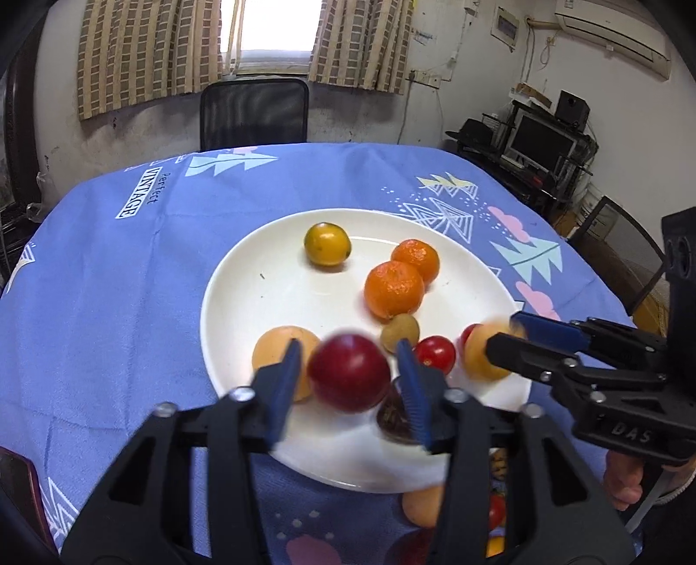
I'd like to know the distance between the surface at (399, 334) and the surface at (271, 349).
8.5 cm
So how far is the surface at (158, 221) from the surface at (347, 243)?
23.8 cm
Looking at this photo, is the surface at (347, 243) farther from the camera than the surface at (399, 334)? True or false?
true
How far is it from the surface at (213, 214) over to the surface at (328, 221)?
14.7 cm
